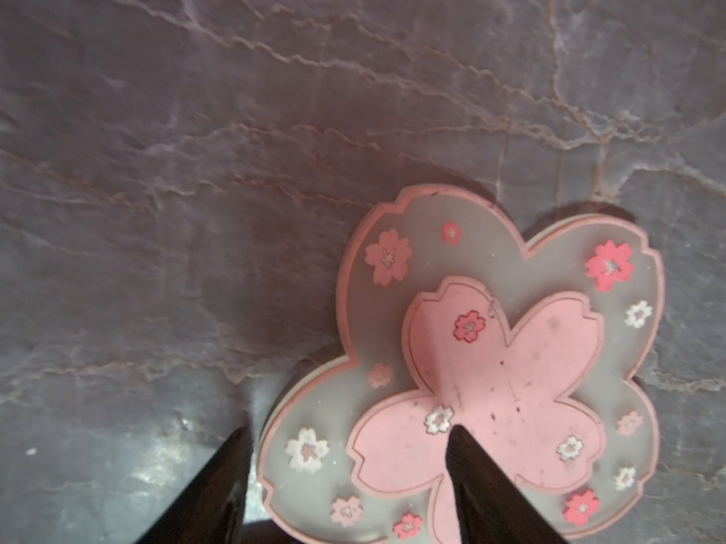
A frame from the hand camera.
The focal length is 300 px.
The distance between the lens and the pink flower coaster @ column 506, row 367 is 111 mm.
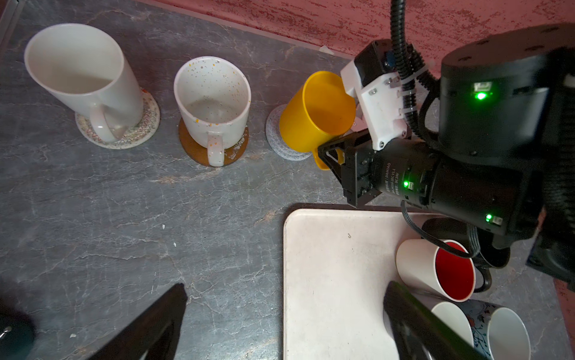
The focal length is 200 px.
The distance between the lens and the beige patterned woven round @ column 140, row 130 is 307 mm.
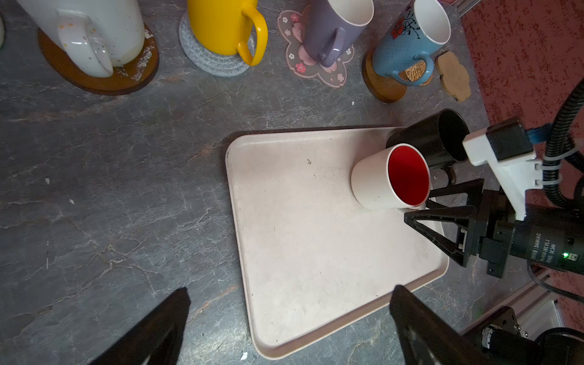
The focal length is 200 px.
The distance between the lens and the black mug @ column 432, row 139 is 309 mm.
